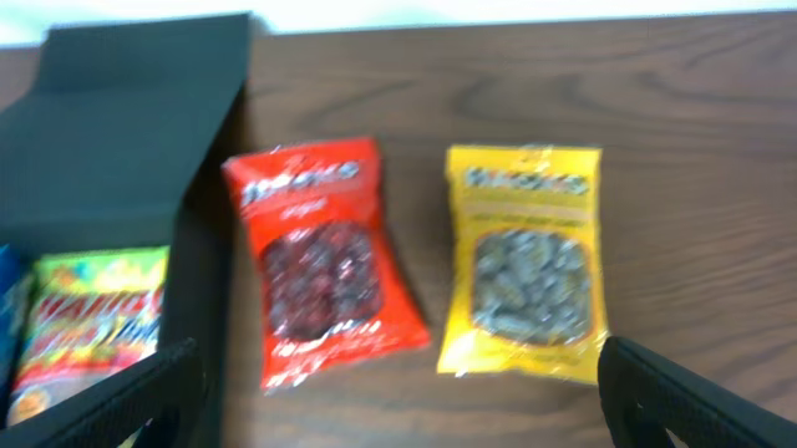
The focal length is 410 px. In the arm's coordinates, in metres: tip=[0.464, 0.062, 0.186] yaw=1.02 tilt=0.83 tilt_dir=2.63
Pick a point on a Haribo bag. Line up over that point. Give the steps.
Haribo bag: pixel (341, 317)
Where the gripper would land: (406, 384)
Gap right in the image ≈ -0.041 m
Gap up in the image ≈ 0.040 m
Image right, in the arm's axes = (cos(yaw), sin(yaw)) = (cos(1.02), sin(1.02)) = (0.523, 0.852)
Image up, in the arm's axes = (-sin(yaw), cos(yaw)) = (-0.852, 0.523)
Move = gap right × image right + gap up × image up = -0.041 × (0.523, 0.852) + 0.040 × (-0.852, 0.523) = (-0.056, -0.014) m
Goal = tip + move = (0.464, 0.062) + (-0.056, -0.014) = (0.408, 0.048) m
Length of the move = √((-0.056)² + (-0.014)²) = 0.058 m
Lined up to begin with (within 0.02 m)? 0.058 ≥ 0.02, so no
